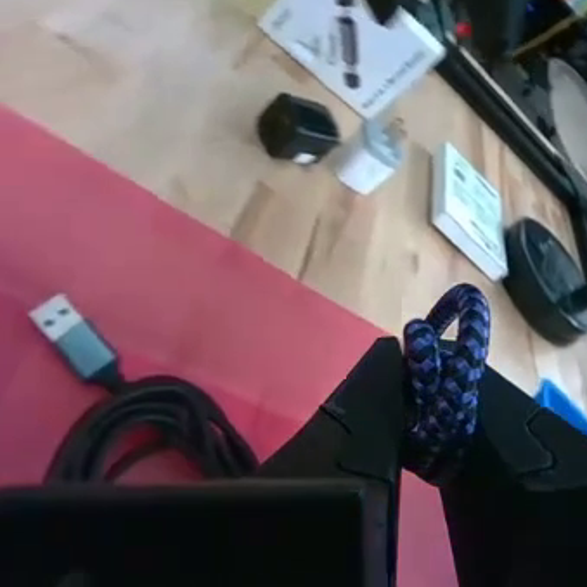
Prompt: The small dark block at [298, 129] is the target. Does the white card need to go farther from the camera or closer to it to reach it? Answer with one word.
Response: Closer.

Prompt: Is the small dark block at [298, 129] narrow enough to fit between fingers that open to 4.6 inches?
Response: Yes.

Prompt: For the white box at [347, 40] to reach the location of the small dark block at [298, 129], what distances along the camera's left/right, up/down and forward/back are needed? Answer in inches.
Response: 1.0 inches to the left, 3.5 inches down, 3.5 inches back.

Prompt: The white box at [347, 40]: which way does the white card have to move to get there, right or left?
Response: Left.

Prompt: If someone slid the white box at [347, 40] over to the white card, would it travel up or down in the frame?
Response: Down.

